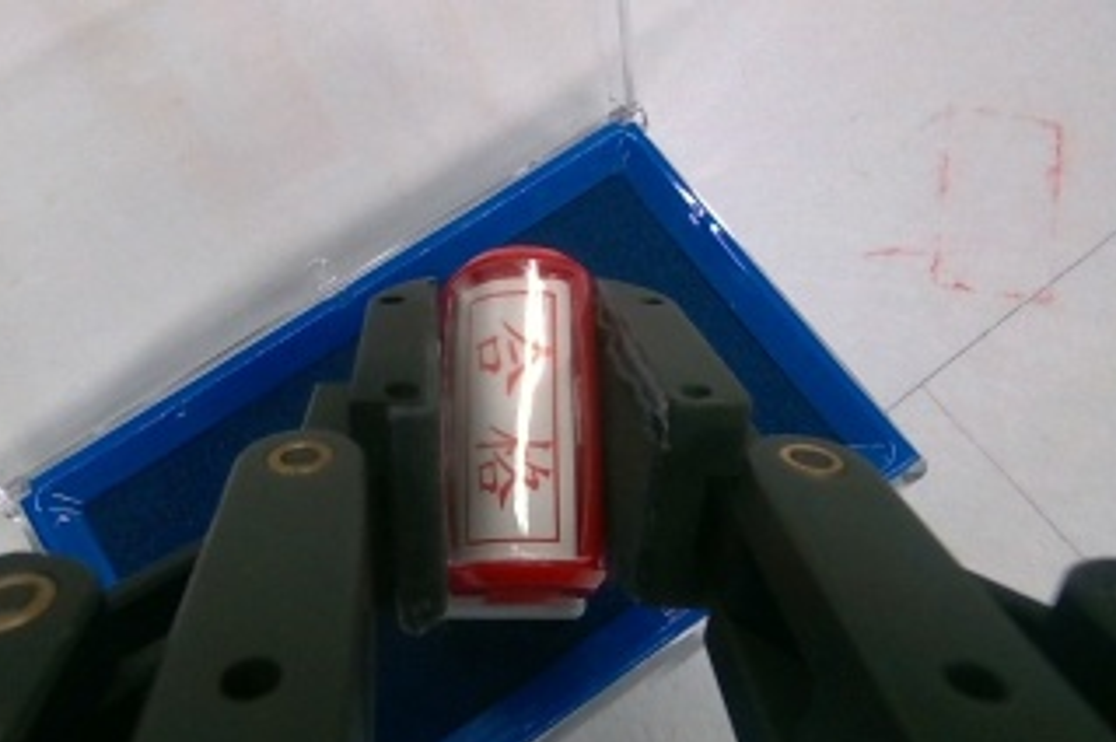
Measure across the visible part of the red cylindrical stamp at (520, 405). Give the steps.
Actual size ≈ 5.0 cm
Opposite edges: (516, 250), (527, 614)
Size in the image = √((527 - 516)² + (614 - 250)²) = 364 px
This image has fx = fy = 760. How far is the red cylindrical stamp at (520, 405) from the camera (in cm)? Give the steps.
Distance = focal length × actual size / size in the image = 760 × 5.0 / 364 = 10.4 cm
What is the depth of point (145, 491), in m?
0.134
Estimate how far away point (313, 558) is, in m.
0.066
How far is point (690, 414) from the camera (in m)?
0.081
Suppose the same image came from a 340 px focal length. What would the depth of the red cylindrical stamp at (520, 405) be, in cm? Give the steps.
Distance = focal length × actual size / size in the image = 340 × 5.0 / 364 = 4.7 cm
